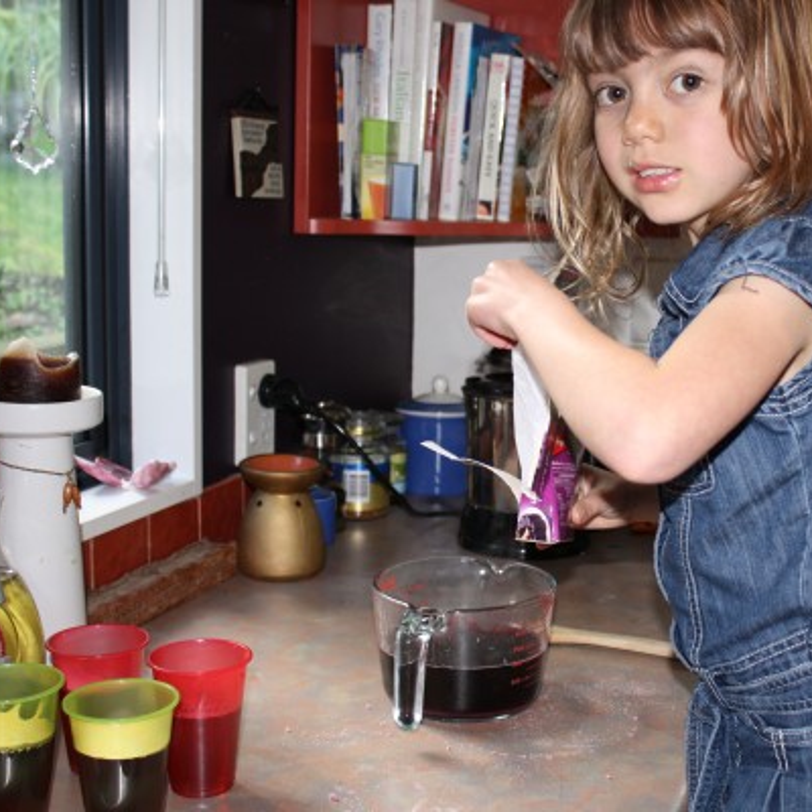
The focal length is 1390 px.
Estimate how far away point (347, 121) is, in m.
2.02
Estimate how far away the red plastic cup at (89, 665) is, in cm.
118.9
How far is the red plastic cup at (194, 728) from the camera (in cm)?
115.3
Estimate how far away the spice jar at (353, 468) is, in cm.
210.2
